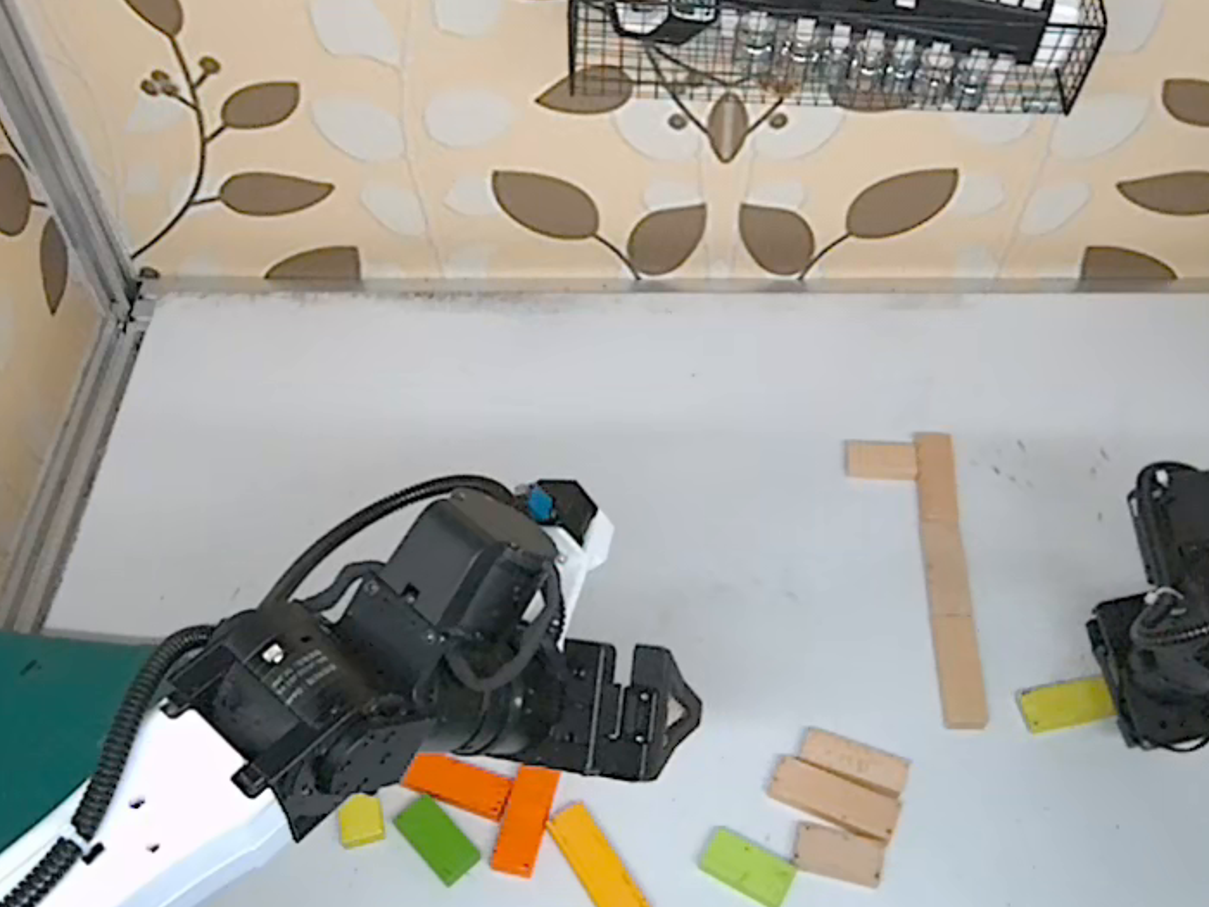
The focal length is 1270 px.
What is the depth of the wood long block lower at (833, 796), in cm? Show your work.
Opposite edges: (771, 774), (895, 817)
True span: about 9.2 cm
Span in the image = sqrt((895 - 771)^2 + (817 - 774)^2) = 131 px
Distance from the camera = focal length * true span / span in the image = 1270 * 9.2 / 131 = 89.2 cm
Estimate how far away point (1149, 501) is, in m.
0.784
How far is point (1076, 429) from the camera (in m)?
1.120
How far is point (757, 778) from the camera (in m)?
0.916
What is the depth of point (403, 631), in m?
0.546
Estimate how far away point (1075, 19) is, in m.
0.836
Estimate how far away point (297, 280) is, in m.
1.253
